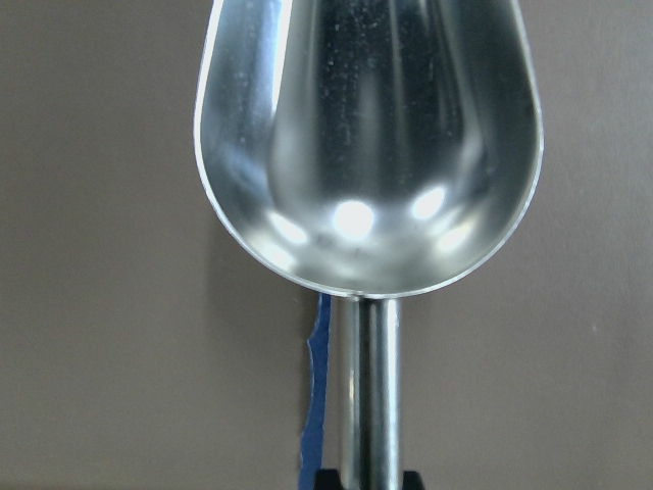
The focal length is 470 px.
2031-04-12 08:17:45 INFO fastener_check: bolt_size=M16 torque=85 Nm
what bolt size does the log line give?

the log line gives a bolt size of M16.

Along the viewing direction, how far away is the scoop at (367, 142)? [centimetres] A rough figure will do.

14

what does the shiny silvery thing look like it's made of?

polished metal

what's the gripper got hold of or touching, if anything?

the handle of a scoop

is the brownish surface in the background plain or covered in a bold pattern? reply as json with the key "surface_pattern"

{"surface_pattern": "plain"}

